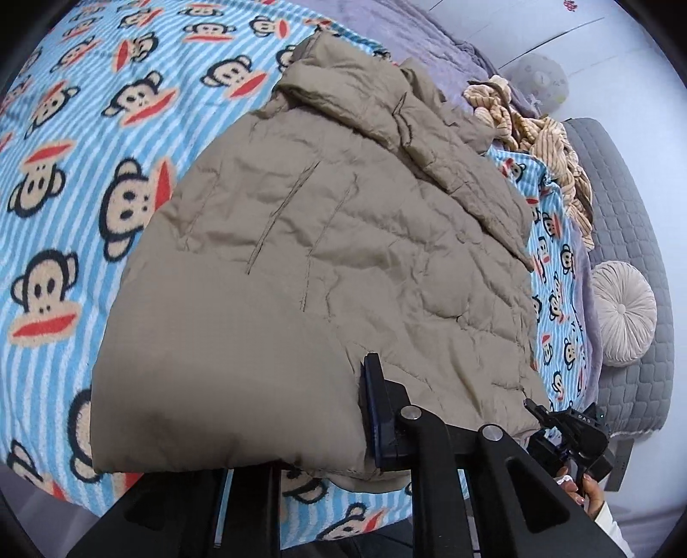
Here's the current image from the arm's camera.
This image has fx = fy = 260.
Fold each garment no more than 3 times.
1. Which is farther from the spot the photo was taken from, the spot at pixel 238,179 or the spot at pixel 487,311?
the spot at pixel 487,311
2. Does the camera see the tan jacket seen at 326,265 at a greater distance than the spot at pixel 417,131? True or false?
false
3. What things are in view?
A tan puffy jacket, a blue striped bedspread with monkey faces, a round cream cushion, a grey padded headboard, a striped cloth and black grippers.
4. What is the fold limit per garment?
3 folds
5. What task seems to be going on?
Grippers seem to be folding or arranging a puffy jacket on a bed.
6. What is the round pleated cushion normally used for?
Resting or leaning against
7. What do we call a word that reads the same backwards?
A palindrome
